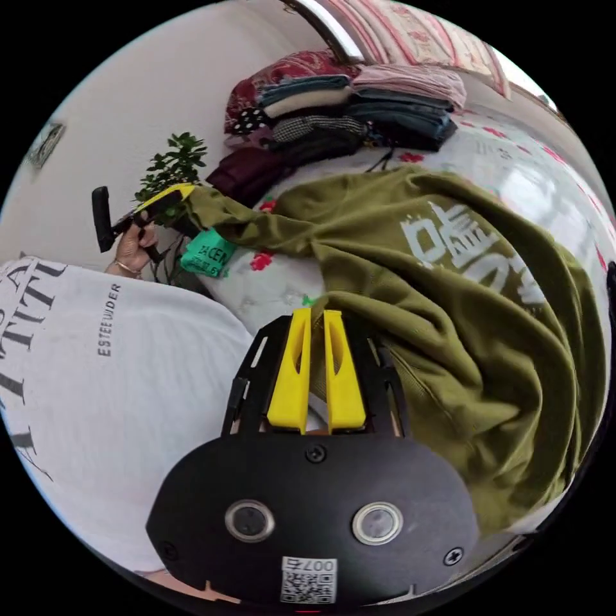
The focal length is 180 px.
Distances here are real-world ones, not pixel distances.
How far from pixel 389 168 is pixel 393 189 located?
0.20 metres

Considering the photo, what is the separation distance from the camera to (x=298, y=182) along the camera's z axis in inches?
29.75

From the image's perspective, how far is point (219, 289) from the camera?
682 mm

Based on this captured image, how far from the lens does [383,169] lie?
0.55m

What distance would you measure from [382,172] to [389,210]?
265 mm

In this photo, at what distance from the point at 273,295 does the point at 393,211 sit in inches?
16.50

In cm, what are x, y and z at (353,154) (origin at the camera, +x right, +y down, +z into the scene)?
(22.9, -80.2, 67.9)

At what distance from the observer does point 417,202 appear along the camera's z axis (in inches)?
15.67

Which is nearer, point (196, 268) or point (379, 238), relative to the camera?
point (379, 238)

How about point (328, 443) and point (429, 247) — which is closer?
point (328, 443)

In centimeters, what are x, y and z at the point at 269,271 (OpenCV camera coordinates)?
(-13.0, -14.1, 57.9)

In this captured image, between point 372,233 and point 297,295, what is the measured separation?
10.22 inches

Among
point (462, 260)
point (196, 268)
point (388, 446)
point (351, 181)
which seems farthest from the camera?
point (196, 268)

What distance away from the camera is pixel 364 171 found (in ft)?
1.94

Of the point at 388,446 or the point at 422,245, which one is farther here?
the point at 422,245

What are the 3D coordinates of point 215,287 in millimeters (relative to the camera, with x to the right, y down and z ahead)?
(-391, -112, 699)

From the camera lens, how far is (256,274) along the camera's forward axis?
0.60 m

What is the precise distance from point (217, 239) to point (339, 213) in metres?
0.55

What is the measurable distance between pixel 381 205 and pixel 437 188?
0.20 meters

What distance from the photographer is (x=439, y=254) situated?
1.107ft

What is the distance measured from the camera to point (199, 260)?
699mm

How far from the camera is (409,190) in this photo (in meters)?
0.43

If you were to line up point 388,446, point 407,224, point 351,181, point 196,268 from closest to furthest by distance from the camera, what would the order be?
point 388,446, point 407,224, point 351,181, point 196,268
